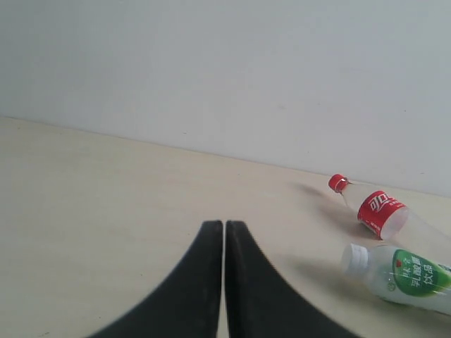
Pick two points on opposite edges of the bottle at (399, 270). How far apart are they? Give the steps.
Actual span ~ 5.9 cm
Endpoints: (392, 302), (404, 250)
Apparent span = sqrt((404 - 392)**2 + (302 - 250)**2) = 53 px
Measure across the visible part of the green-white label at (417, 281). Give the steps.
Actual span ~ 4.4 cm
Endpoints: (412, 295), (426, 259)
Apparent span = sqrt((426 - 412)**2 + (295 - 259)**2) = 39 px
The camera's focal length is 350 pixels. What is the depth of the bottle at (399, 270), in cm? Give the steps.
Distance from the camera = focal length * actual span / apparent span = 350 * 5.9 / 53 = 39.0 cm
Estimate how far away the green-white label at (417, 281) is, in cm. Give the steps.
Distance from the camera = focal length * actual span / apparent span = 350 * 4.4 / 39 = 39.5 cm
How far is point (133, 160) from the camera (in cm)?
61.6
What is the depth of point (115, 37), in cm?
59.5
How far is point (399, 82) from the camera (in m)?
0.643
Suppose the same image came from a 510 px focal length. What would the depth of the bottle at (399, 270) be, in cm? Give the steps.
Distance from the camera = focal length * actual span / apparent span = 510 * 5.9 / 53 = 56.8 cm
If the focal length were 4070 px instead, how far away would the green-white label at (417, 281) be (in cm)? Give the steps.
Distance from the camera = focal length * actual span / apparent span = 4070 * 4.4 / 39 = 459.2 cm
